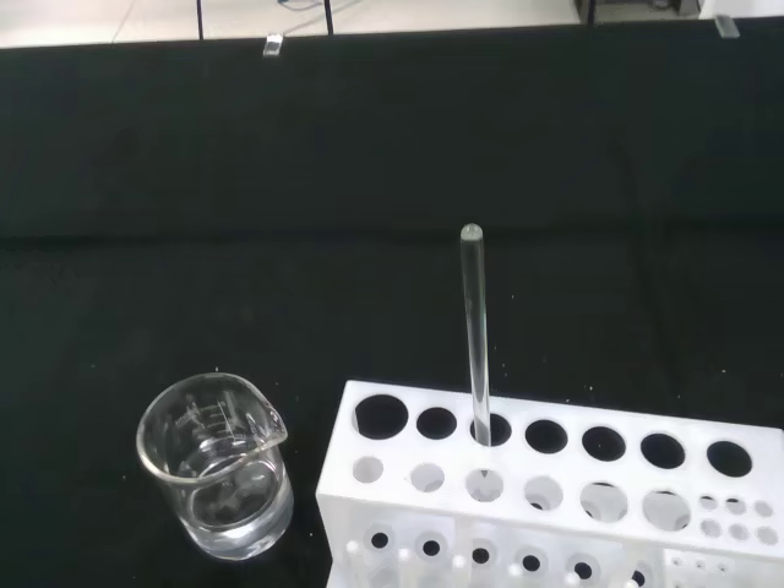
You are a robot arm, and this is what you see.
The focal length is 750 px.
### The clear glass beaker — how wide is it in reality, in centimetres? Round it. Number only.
7

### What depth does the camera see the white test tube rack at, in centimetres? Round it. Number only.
36

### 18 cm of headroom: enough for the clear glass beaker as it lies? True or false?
True.

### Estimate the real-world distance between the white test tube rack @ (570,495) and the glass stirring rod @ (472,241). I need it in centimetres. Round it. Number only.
16

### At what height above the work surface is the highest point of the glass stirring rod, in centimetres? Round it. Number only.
25

